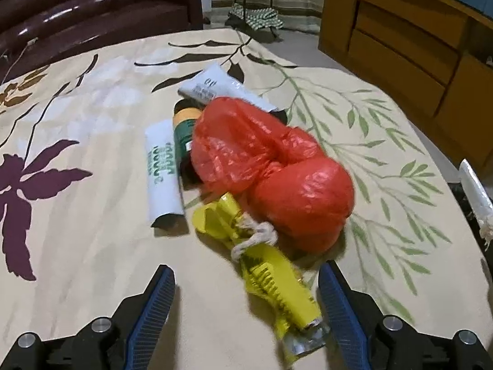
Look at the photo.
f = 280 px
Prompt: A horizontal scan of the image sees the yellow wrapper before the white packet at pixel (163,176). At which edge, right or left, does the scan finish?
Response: left

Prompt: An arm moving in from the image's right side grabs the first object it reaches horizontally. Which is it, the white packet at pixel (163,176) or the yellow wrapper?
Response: the yellow wrapper

